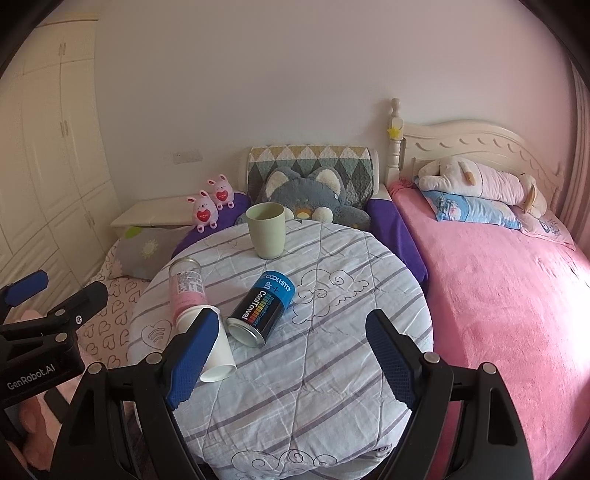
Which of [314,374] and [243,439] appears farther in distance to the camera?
[314,374]

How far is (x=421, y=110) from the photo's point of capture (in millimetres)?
942

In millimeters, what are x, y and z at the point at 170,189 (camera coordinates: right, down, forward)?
(-922, -486, 1529)

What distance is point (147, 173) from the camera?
1.474 metres

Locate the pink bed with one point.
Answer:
[498,295]

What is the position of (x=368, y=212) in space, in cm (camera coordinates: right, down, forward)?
(35.6, -18.4, 99.5)

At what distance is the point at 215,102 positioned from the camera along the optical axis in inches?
44.20

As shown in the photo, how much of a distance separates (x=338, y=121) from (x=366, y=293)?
1086 mm

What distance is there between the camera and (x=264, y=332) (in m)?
0.292

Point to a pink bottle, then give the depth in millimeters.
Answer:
[186,292], 322 millimeters

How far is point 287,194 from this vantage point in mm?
1039

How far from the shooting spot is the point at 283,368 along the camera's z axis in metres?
0.283

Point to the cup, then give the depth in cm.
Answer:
(218, 355), 25.4 cm

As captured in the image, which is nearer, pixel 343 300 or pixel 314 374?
pixel 314 374

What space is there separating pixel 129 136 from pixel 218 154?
867 millimetres

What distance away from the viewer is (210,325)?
0.102 meters

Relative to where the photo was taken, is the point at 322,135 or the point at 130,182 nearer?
the point at 322,135

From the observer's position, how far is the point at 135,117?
1197 mm

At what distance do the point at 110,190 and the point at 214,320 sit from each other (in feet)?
7.318

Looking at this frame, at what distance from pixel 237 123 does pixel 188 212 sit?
2.046ft
